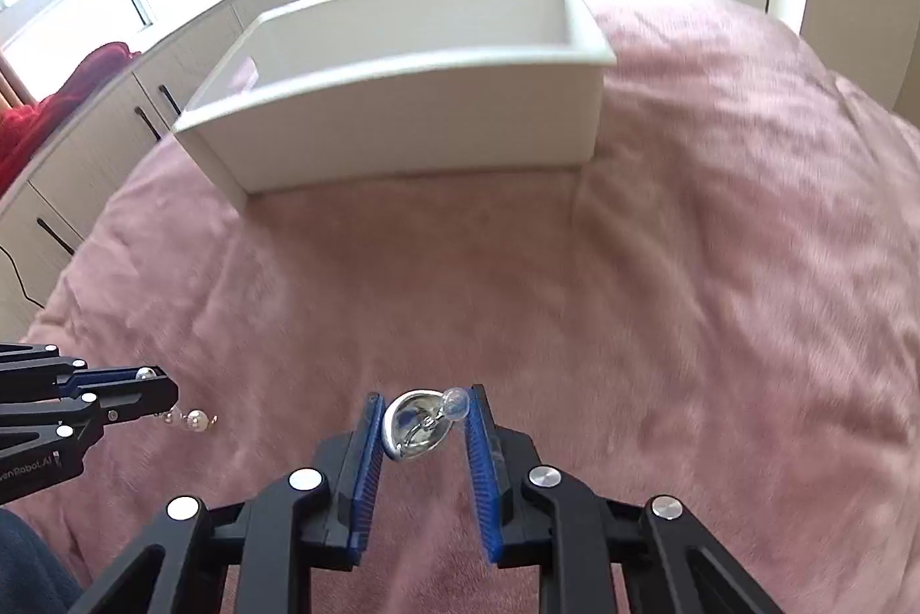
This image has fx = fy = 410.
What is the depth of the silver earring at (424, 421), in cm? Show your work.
Real size ≈ 1.8 cm
Edges: (399, 396), (442, 440)
Apparent size = √((442 − 399)² + (440 − 396)²) = 62 px
Distance from the camera = focal length × real size / apparent size = 410 × 1.8 / 62 = 11.9 cm
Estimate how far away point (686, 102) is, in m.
0.227
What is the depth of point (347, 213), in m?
0.276
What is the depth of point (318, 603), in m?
0.157
